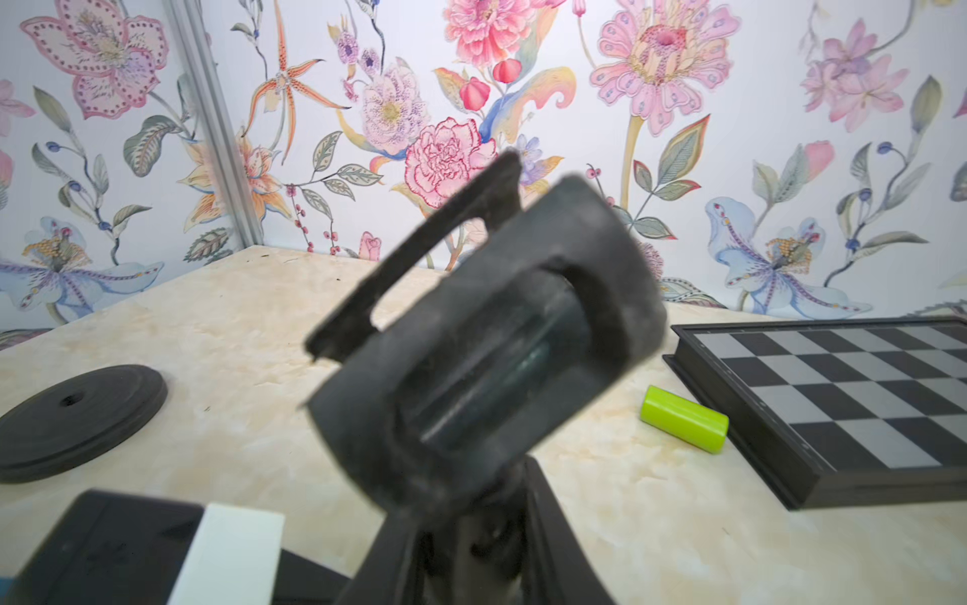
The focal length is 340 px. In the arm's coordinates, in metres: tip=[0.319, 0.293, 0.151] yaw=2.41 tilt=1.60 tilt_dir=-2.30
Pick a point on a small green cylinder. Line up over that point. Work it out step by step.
Small green cylinder: pixel (670, 412)
Going straight down, the gripper lands at: (474, 483)
Offset right in the image ~ 0.158 m
Offset up in the image ~ 0.151 m
Image right, in the arm's axes = (cos(yaw), sin(yaw)) = (cos(2.41), sin(2.41)) = (-0.744, 0.668)
Image up, in the arm's axes = (-sin(yaw), cos(yaw)) = (-0.668, -0.744)
Move = offset right * image right + offset up * image up = 0.158 * (-0.744, 0.668) + 0.151 * (-0.668, -0.744) = (-0.218, -0.007) m
Goal = tip + move = (0.319, 0.293) + (-0.218, -0.007) = (0.101, 0.286) m
Length of the move = sqrt((-0.218)**2 + (-0.007)**2) = 0.218 m
Lined up before the move (within 0.02 m)? 0.218 >= 0.02, so no
